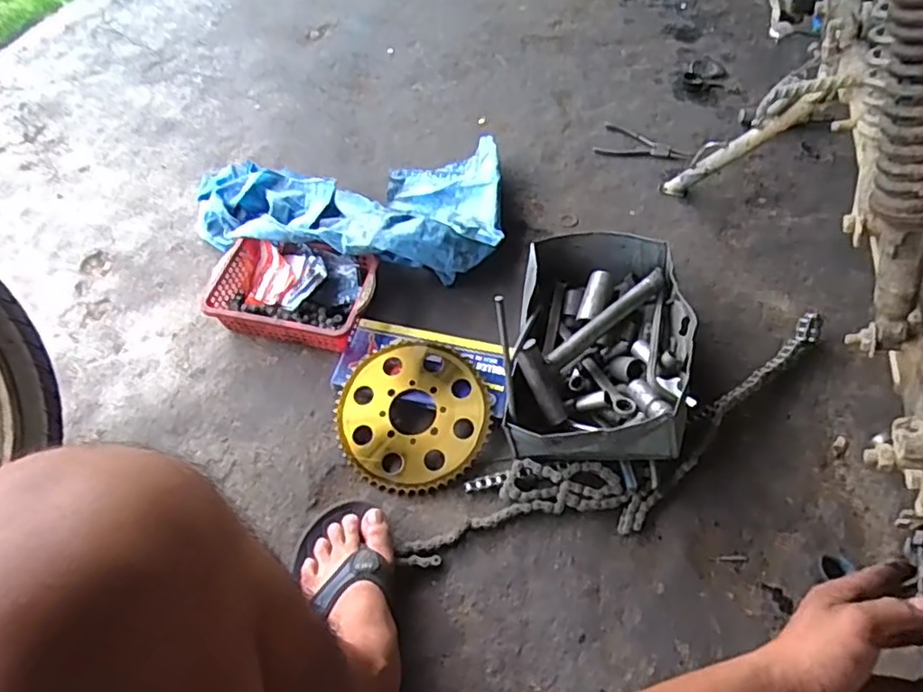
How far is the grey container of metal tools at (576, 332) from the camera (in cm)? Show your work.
Edge pixels: (600, 231), (600, 461)
Real size ≈ 30.7 cm
Apparent size = 461 − 231 = 230 px
Focal length ≈ 640 px
Depth = focal length × real size / apparent size = 640 × 30.7 / 230 = 85.4 cm
